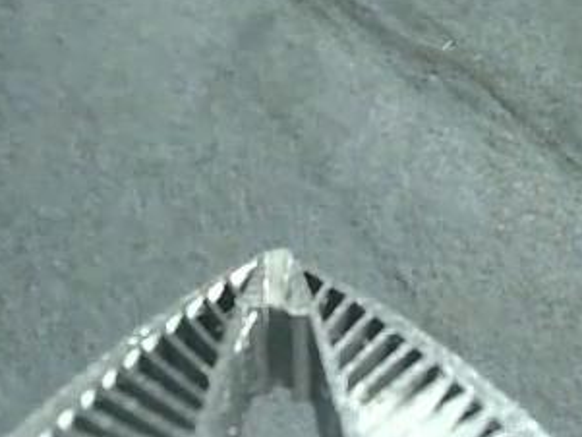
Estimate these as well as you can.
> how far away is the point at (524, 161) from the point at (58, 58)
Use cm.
Approx. 10.6 centimeters.
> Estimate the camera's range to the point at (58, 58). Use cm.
Approx. 18.7 centimeters.
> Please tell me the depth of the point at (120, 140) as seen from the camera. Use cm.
Approx. 18.4 centimeters.
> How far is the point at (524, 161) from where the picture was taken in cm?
Approx. 20.2 centimeters.
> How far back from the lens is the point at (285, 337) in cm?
Approx. 11.4 centimeters.
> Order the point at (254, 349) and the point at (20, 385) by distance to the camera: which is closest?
The point at (254, 349).
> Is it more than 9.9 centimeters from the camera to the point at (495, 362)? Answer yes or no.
Yes.
